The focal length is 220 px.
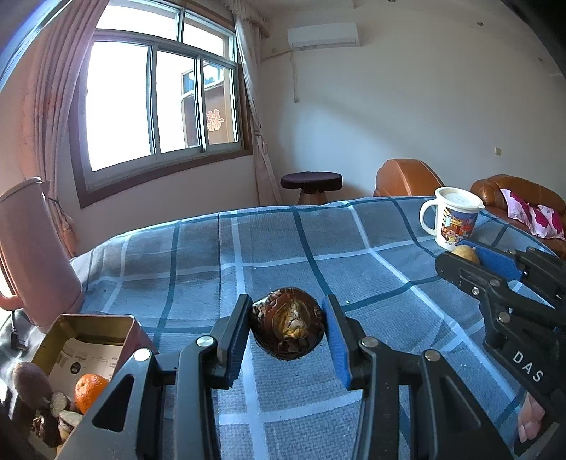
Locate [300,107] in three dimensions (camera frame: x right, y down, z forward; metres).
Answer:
(0.174, -1.569, 2.145)

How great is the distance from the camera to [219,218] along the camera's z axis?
1.169 ft

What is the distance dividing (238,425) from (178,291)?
203 millimetres

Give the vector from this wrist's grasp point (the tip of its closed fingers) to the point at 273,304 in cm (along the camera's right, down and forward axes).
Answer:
(-0.6, -0.5, -2.5)

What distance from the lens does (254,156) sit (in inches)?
89.67

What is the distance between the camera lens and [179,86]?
4.012ft

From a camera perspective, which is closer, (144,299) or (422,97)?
(144,299)

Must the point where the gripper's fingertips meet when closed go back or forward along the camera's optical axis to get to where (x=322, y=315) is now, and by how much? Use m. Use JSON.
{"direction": "back", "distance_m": 0.024}

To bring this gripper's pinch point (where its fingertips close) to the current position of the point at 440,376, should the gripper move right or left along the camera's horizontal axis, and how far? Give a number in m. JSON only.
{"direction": "right", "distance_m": 0.055}

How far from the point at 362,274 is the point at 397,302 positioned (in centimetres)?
6.9

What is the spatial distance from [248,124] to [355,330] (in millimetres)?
2450

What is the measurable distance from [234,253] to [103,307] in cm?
22.8

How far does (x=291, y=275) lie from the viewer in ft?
0.95

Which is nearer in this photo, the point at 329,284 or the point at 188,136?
the point at 329,284

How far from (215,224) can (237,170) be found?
1.86 meters

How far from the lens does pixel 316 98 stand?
204.1cm

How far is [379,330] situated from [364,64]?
2654mm

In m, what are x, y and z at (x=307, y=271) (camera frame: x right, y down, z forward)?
(0.031, 0.037, 0.296)

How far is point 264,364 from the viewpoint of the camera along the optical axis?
0.557 feet

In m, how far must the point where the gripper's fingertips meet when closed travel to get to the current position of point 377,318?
0.13

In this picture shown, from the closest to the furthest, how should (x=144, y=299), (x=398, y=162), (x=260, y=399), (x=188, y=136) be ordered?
(x=260, y=399), (x=144, y=299), (x=398, y=162), (x=188, y=136)

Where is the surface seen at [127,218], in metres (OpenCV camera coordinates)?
(-0.874, -0.141, 0.972)

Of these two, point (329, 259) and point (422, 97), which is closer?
point (329, 259)

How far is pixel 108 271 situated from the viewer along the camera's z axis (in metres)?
0.28

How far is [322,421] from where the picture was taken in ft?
0.39

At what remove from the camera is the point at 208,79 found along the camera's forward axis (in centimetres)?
150.9

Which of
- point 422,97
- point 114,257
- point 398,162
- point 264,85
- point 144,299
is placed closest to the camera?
point 144,299
